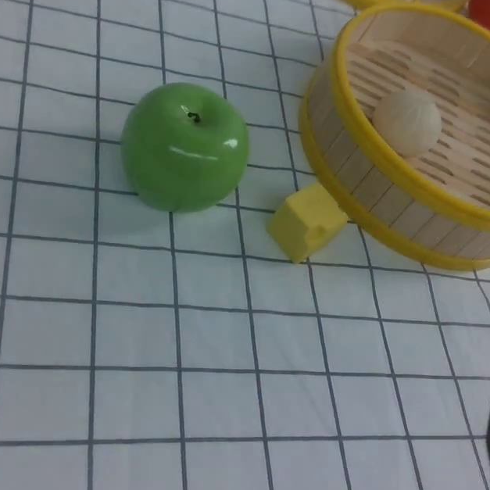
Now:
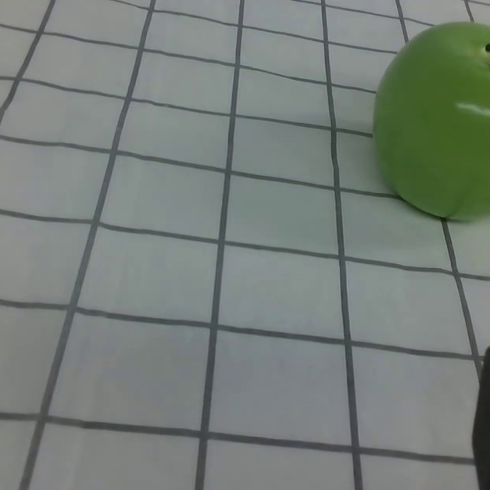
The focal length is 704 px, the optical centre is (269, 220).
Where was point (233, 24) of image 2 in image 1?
[22, 41]
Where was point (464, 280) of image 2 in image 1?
[177, 254]
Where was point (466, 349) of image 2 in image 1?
[171, 301]
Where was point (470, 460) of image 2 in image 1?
[162, 369]
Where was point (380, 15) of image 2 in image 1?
[145, 28]
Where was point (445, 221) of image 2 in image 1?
[171, 213]
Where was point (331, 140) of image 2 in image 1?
[95, 149]
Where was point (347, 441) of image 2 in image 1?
[88, 363]
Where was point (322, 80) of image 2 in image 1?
[92, 94]
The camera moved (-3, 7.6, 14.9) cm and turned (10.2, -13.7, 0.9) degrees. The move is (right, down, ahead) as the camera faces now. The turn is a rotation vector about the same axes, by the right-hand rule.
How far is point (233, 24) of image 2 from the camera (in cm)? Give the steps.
Same point in image 1: (22, 41)
Lens distortion: small
Without the rotation = (22, 41) rotated by (-10.2, 13.7, -0.9) degrees = (202, 178)
Shift in y = 178 - 24 = 154 px
Pixels from centre = 178 - 220 = -42 px
Depth = (focal length × move down - pixels from centre × move ahead) / shift = (704 × 7.6 - (-42) × 14.9) / 154 = (5350.4 - (-625.8)) / 154 = 5976.2 / 154 = 38.8 cm
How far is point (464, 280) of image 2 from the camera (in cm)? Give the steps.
Same point in image 1: (177, 254)
Lens distortion: small
Without the rotation = (177, 254) rotated by (-10.2, 13.7, -0.9) degrees = (348, 383)
Shift in x = 348 - 464 = -116 px
Pixels from centre = 348 - 269 = 79 px
Depth = (focal length × move right - pixels from centre × move ahead) / shift = (704 × (-3) - 79 × 14.9) / (-116) = (-2112 - 1177.1) / (-116) = -3289.1 / (-116) = 28.4 cm
